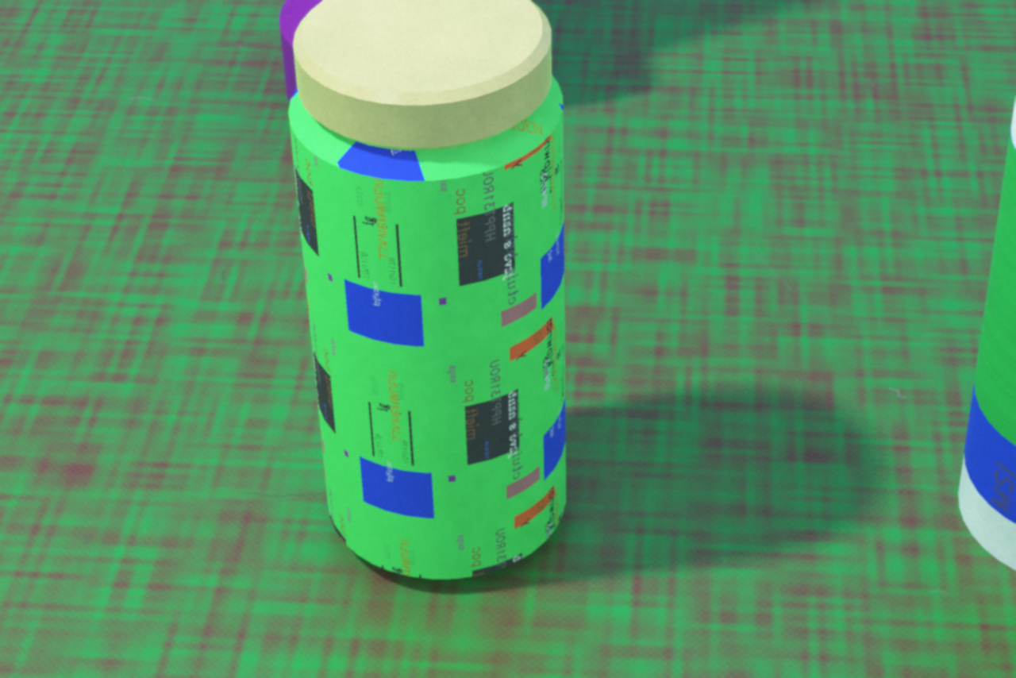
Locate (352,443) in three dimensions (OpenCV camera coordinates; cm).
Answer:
(-3.8, 2.6, 53.2)

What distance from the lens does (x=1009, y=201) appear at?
50.8cm

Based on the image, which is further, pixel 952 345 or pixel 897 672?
pixel 952 345

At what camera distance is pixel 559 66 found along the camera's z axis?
2.490 feet

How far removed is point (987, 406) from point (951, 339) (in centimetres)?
9.2

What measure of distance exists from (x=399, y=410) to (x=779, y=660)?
11.4 cm

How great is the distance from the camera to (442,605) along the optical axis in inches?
21.66

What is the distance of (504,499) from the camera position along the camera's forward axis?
53.8 cm

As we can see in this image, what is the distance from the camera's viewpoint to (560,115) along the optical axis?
0.493 metres

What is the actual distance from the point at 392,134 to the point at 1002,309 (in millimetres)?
159

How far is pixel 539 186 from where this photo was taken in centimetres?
49.0

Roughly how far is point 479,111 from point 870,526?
0.573 ft

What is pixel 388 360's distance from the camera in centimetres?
50.7

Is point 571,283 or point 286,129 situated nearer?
point 571,283

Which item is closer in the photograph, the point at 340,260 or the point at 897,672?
the point at 340,260

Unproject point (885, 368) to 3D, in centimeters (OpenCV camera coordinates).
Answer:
(10.9, 0.9, 62.2)

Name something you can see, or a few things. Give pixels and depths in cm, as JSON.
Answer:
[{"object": "jar", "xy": [434, 276], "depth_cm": 49.0}]

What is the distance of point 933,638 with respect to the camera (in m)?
0.537
